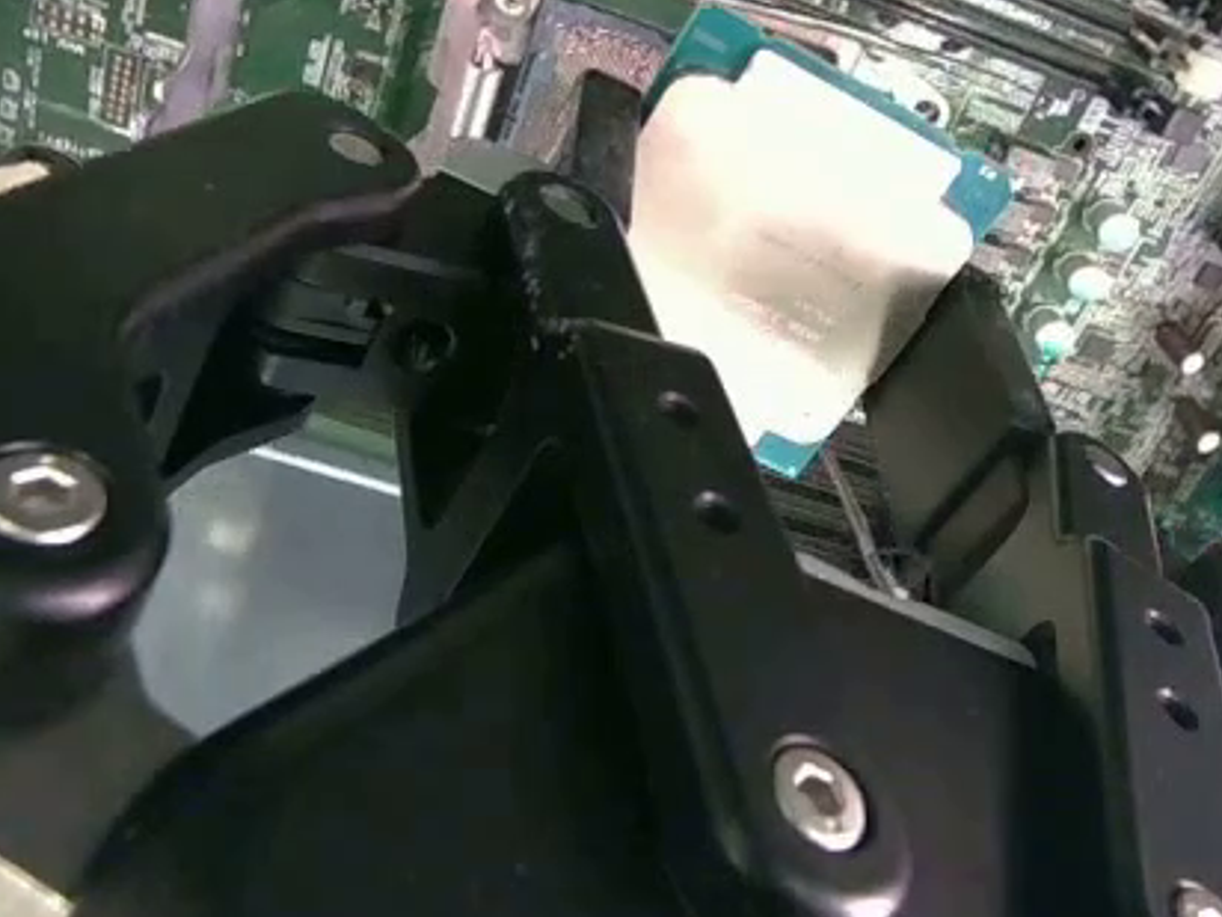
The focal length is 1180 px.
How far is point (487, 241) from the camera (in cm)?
11.1
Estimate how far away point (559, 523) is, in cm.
8.7
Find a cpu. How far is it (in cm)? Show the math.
Pixel: (796, 244)
Endpoints: (642, 137), (905, 334)
Size in pixels = √((905 - 642)² + (334 - 137)²) = 329 px
True size ≈ 4.2 cm
Distance = focal length × true size / size in pixels = 1180 × 4.2 / 329 = 15.1 cm
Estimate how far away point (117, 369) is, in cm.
7.0
